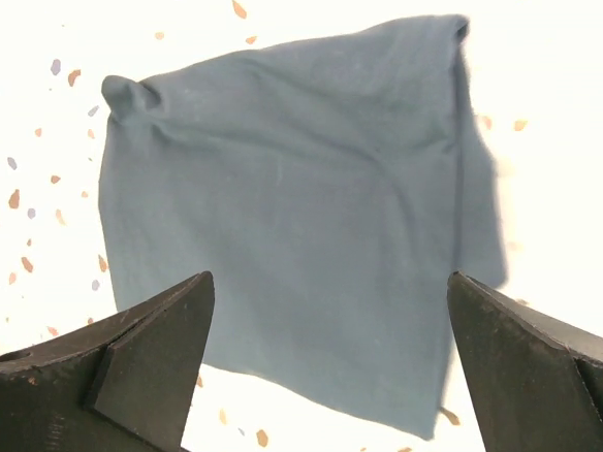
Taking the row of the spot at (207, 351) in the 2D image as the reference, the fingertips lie above it.
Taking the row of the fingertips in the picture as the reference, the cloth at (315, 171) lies above it.
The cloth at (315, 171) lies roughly 5.5 inches from the fingertips.
